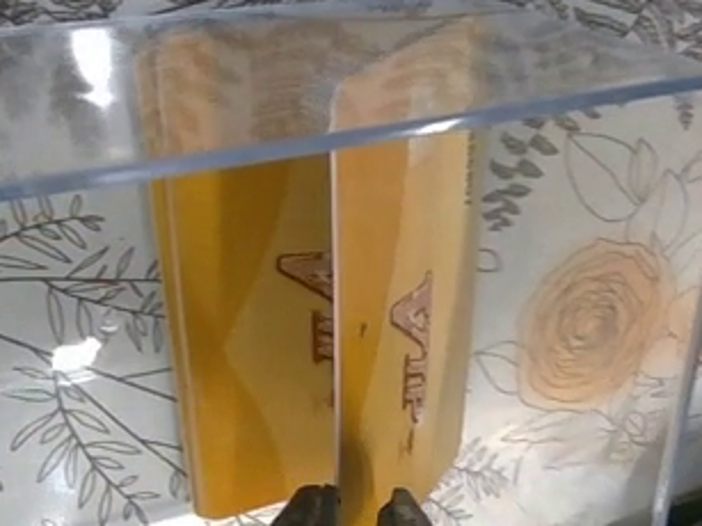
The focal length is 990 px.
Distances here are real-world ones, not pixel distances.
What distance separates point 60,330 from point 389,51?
68 mm

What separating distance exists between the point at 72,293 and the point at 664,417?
0.14 meters

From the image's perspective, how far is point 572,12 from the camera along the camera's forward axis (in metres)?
0.18

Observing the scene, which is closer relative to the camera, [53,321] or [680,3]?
[53,321]

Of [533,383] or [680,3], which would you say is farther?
[533,383]

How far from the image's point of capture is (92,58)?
0.14 meters

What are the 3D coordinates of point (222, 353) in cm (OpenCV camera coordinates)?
(-2.0, 1.4, 15.4)

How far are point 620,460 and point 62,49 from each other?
16.0 centimetres

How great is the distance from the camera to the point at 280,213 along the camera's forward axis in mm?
143

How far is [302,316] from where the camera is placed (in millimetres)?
152

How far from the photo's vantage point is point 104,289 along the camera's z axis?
6.32 inches

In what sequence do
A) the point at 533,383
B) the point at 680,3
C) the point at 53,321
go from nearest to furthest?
the point at 53,321 → the point at 680,3 → the point at 533,383

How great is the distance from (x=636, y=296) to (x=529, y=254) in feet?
0.10

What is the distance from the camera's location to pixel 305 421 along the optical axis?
0.16 metres

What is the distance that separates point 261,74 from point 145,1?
0.080 feet

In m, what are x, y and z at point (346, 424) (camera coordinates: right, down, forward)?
(-0.001, 0.023, 0.140)

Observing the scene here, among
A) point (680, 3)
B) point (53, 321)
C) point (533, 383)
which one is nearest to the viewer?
point (53, 321)

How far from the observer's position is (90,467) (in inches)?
6.77

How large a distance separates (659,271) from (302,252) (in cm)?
9.8

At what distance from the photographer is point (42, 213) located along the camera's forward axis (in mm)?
152

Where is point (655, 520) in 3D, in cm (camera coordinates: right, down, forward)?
(4.9, 4.1, 15.4)

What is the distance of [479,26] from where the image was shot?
0.16 meters
